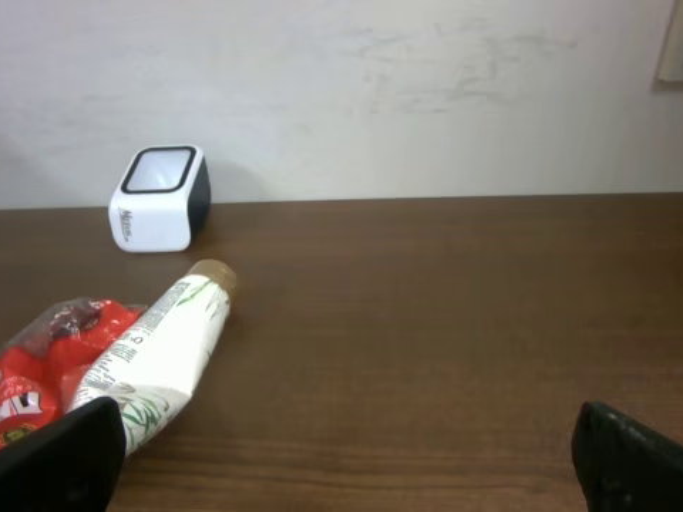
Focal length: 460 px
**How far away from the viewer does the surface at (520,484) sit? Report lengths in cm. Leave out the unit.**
26.0

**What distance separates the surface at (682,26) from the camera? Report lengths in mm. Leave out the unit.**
500

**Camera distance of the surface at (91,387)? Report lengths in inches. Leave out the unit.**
10.9

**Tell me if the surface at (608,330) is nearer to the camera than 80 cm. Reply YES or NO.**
YES

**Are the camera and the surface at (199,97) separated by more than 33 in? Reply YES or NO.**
NO

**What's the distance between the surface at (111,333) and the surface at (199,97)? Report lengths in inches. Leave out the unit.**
13.8

